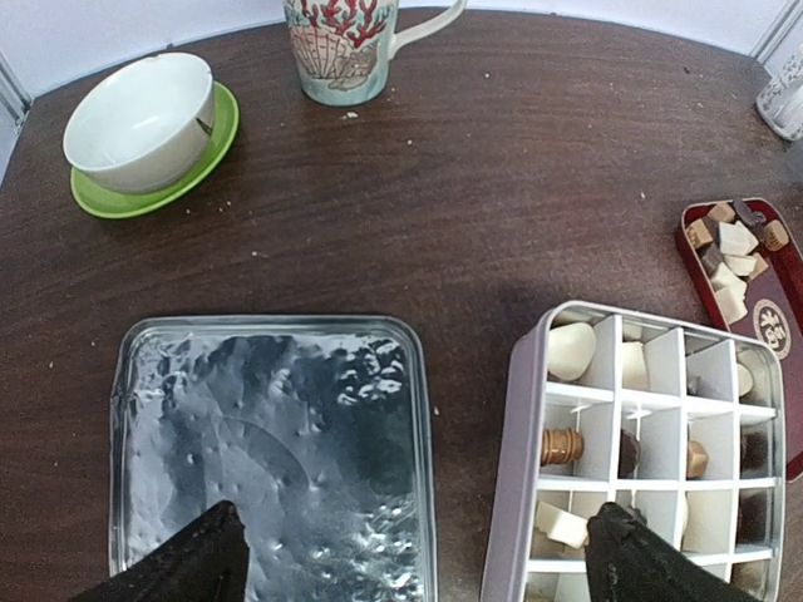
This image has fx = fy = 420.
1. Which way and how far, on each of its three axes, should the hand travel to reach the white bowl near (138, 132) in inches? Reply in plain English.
Relative to the jaws and in their own frame, the white bowl is 8.6 inches left, 4.3 inches up and 9.2 inches forward.
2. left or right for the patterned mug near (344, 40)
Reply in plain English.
Relative to the end effector, the patterned mug near (344, 40) falls on the left.
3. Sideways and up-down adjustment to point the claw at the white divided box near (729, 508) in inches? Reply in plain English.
To face the white divided box head-on, the hand should translate 7.1 inches right and 3.5 inches down.
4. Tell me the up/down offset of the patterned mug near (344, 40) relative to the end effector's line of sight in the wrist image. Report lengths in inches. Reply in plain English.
For the arm to point straight at the patterned mug near (344, 40), its up/down shift in the gripper's own frame is 6.2 inches up.
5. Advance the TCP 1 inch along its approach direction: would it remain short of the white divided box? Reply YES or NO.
YES.
